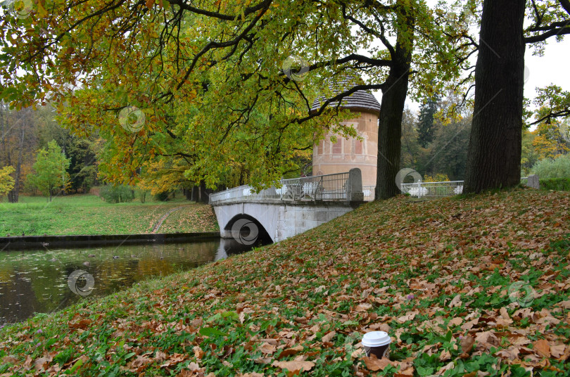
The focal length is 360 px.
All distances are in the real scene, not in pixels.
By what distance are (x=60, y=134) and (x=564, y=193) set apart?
58110mm

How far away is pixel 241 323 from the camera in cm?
377

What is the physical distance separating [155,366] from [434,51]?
9.66m

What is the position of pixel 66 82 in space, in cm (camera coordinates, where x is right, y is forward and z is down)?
(-331, 546, -161)

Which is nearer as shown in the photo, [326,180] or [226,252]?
[326,180]

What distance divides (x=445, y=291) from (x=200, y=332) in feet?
8.22

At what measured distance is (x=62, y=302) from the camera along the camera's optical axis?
9734mm

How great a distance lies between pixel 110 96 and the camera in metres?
5.77

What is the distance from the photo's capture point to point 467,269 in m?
4.31

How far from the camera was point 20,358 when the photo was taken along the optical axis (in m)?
4.28

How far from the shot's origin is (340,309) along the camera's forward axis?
3861 mm

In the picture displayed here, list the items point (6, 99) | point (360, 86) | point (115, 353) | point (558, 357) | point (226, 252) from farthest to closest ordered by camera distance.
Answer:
point (226, 252), point (360, 86), point (6, 99), point (115, 353), point (558, 357)

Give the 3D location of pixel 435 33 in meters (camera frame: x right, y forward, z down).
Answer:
(3.80, 9.10, -3.93)

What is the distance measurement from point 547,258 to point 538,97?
41.4 feet

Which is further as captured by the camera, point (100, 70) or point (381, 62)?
point (381, 62)

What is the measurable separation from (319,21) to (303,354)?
7.91 m

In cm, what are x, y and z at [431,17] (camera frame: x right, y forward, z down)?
(399, 978, -464)

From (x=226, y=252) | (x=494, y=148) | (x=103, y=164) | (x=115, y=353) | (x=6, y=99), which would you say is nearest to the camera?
(x=115, y=353)

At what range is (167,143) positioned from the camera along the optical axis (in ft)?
90.6

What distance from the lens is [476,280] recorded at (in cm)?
382

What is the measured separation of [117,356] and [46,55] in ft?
13.2

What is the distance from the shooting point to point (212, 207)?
1268 inches

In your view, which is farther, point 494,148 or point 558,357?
point 494,148
